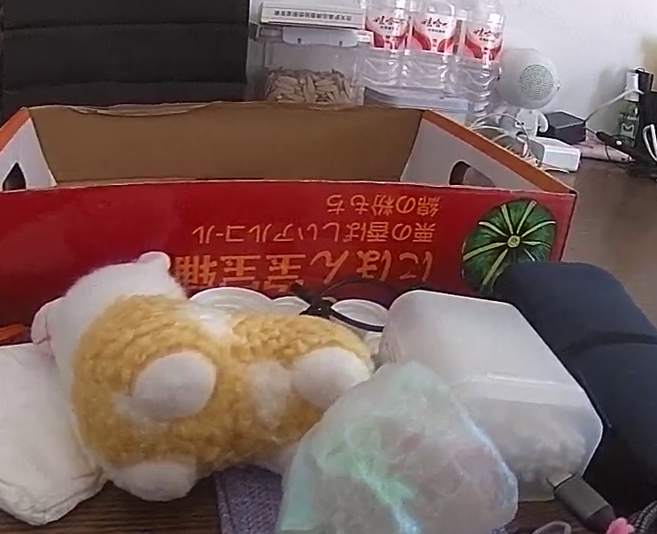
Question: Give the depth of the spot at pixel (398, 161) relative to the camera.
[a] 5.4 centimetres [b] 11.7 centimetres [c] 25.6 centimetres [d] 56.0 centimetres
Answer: d

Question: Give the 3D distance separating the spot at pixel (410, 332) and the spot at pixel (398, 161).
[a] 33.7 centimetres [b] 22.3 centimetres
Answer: a

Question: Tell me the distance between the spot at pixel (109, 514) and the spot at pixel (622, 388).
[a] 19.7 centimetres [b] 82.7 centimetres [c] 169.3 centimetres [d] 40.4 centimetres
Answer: a

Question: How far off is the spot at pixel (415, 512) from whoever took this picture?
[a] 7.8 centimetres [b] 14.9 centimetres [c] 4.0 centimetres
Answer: b

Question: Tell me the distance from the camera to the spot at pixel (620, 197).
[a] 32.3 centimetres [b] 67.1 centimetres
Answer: b

